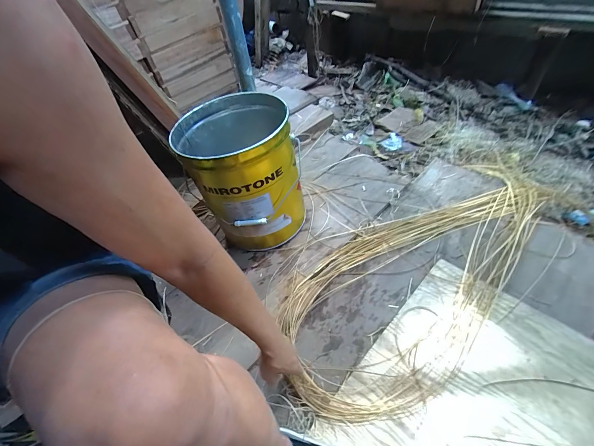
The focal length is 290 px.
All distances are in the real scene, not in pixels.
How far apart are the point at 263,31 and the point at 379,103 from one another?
115.0cm

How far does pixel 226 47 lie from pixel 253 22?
1.066 meters

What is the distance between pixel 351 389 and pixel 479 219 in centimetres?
59.5

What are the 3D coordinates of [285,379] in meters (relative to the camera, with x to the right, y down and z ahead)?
(-0.026, 0.338, 0.621)

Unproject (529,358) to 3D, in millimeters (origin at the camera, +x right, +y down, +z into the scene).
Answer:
(477, 277, 589)

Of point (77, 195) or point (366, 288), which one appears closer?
point (77, 195)

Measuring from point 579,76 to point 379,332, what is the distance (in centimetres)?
161.9

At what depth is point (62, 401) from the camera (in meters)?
0.178

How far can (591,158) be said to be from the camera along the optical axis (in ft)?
4.025

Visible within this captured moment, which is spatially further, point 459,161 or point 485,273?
point 459,161

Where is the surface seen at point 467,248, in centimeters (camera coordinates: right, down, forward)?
(45.8, 6.7, 76.9)

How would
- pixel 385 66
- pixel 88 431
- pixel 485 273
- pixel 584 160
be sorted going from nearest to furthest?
pixel 88 431 < pixel 485 273 < pixel 584 160 < pixel 385 66

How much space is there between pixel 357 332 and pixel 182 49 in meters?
1.346

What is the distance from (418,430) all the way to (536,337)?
327 mm

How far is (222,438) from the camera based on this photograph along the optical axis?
22.0 centimetres

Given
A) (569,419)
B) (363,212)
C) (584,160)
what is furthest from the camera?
(584,160)

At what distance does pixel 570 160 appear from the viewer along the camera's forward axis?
3.934ft

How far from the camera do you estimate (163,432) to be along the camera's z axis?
17.5 centimetres

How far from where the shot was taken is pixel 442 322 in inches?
25.80

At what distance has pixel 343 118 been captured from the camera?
1.654 metres

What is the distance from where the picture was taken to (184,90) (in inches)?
52.57

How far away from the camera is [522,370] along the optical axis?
57.6 cm

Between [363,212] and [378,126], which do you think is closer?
[363,212]
